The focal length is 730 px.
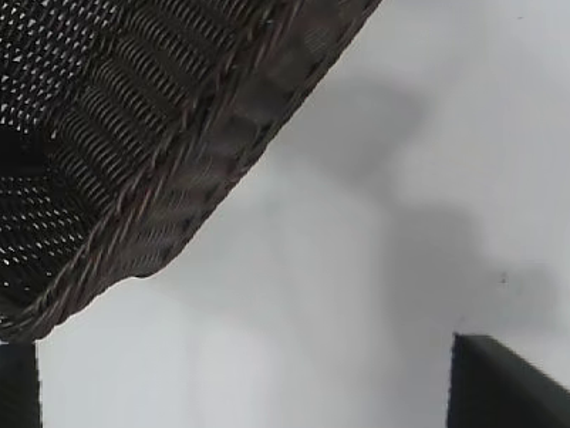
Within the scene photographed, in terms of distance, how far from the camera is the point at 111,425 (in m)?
0.39

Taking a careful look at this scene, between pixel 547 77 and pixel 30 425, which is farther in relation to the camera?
pixel 547 77

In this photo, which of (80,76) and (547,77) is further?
(80,76)

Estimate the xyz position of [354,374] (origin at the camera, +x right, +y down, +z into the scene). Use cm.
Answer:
(3.0, 7.0, 32.3)

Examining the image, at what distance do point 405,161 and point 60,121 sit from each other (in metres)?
0.21

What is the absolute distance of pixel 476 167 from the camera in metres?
0.31

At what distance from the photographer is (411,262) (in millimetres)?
318

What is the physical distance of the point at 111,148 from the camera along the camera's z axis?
40.2cm

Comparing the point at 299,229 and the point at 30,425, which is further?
the point at 299,229

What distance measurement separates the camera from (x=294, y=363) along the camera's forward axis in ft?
1.11

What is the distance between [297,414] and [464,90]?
0.16m

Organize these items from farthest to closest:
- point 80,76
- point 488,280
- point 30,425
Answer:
point 80,76, point 488,280, point 30,425

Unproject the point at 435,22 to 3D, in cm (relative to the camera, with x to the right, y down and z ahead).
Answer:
(6.6, -8.5, 33.2)

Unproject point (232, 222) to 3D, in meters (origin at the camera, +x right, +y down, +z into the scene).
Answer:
(-0.026, 0.004, 0.366)

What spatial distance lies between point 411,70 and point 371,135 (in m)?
0.03

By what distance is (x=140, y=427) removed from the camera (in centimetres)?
38.0

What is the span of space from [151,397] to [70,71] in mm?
191

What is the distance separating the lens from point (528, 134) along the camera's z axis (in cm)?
30.5

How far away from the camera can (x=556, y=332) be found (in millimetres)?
287

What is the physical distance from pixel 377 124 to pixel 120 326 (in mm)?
175

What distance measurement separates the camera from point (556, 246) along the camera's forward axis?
0.29 m

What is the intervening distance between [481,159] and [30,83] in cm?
25.5

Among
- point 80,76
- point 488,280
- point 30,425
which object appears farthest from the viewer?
point 80,76
